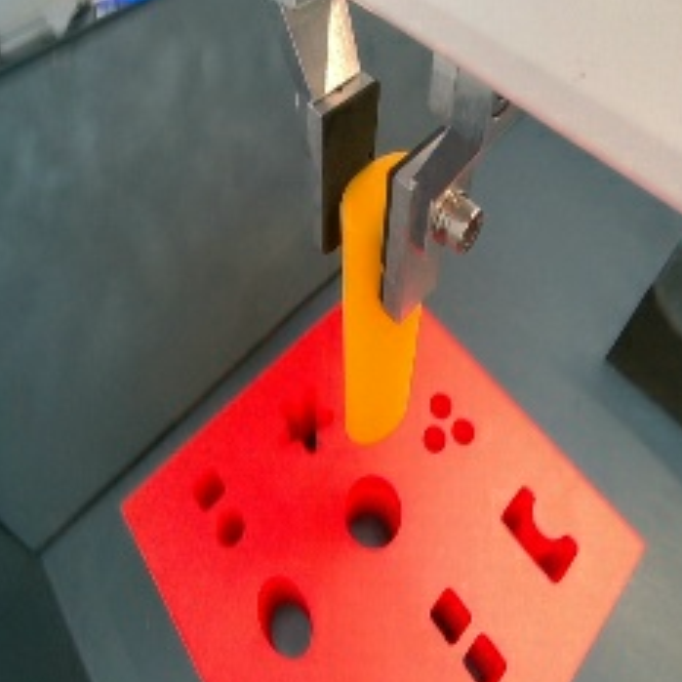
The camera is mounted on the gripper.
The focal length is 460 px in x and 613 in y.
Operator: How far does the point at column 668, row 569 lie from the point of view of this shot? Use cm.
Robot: 31
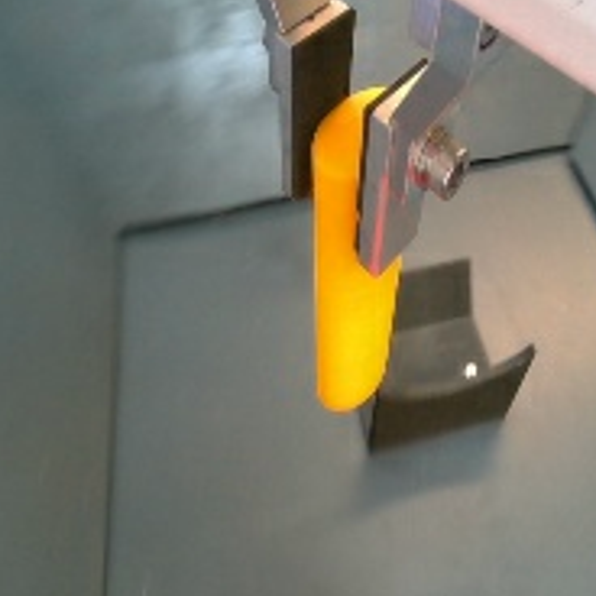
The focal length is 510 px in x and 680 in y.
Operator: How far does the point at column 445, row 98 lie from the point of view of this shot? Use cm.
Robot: 10
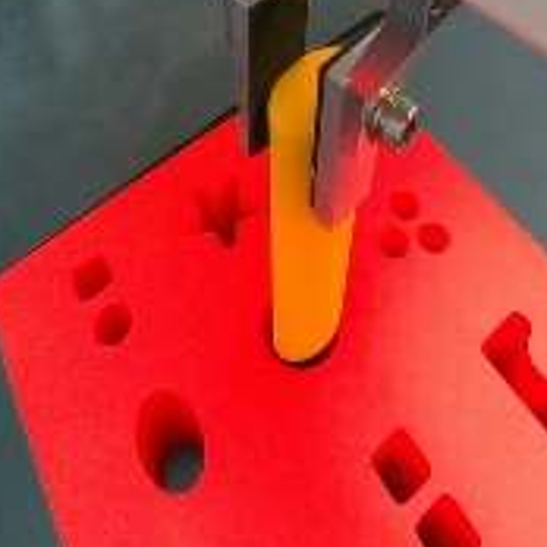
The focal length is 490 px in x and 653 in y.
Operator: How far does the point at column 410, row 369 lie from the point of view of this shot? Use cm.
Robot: 21
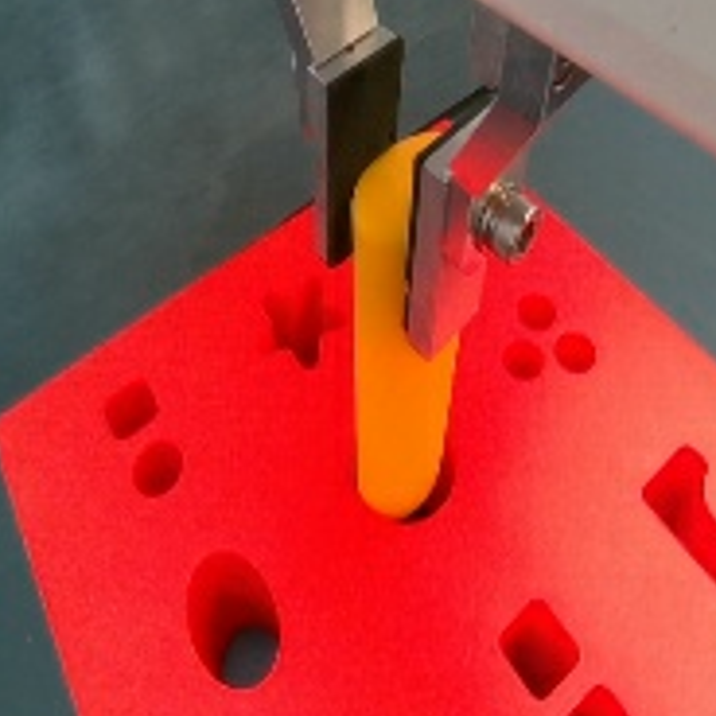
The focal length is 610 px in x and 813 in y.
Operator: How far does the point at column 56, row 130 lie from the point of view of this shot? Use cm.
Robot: 29
